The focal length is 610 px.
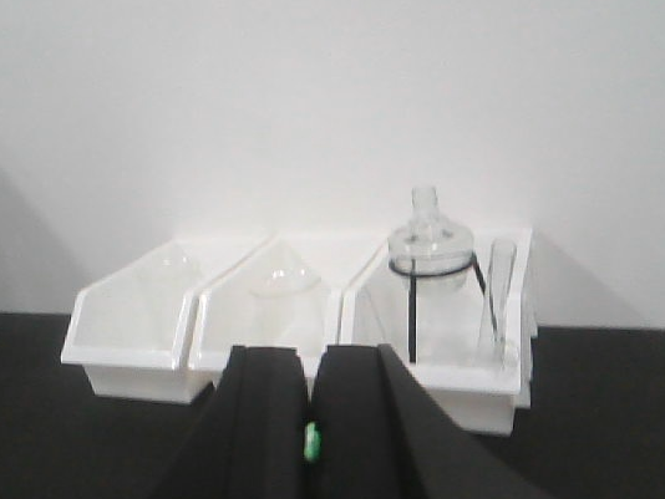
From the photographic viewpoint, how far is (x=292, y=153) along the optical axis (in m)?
0.737

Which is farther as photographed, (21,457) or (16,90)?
(16,90)

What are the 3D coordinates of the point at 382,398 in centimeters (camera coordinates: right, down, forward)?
(0.8, 2.5, 10.4)

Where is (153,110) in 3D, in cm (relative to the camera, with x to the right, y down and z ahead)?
(-23.2, -18.1, 78.5)

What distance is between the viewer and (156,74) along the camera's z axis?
0.768 m

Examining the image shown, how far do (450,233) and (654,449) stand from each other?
225 millimetres

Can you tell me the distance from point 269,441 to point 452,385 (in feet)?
1.410

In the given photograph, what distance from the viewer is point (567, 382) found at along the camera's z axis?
57.4 cm

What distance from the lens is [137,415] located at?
63.1cm

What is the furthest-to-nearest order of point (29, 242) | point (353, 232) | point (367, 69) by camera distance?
point (29, 242) → point (353, 232) → point (367, 69)

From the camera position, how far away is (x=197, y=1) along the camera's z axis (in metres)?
0.719

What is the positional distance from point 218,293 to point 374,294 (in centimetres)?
16.0

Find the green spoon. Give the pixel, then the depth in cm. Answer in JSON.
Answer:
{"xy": [309, 443], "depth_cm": 9.0}

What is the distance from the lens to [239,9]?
70.4cm

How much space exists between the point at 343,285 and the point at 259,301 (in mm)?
90

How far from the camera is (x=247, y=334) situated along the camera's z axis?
2.050 feet

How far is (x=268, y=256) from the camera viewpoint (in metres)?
0.732

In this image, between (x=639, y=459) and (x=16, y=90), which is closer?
(x=639, y=459)
